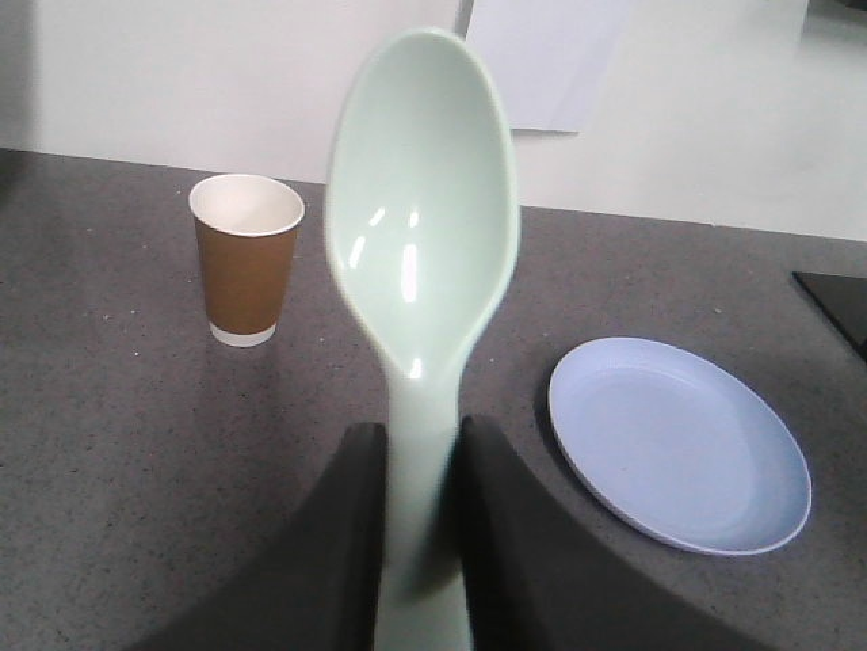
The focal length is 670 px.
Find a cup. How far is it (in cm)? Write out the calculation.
Position in the image: (248, 213)
Opposite edges: (241, 174), (267, 337)
Span in pixels = √((267 - 241)² + (337 - 174)²) = 165 px
Physical span ≈ 14.3 cm
Depth = focal length × physical span / span in pixels = 670 × 14.3 / 165 = 58.1 cm
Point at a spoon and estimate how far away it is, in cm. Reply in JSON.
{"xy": [423, 217], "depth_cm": 13.5}
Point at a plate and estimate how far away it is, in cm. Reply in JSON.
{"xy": [669, 440], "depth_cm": 59.3}
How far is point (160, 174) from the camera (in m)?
0.777
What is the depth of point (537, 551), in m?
0.078
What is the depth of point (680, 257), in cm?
85.6
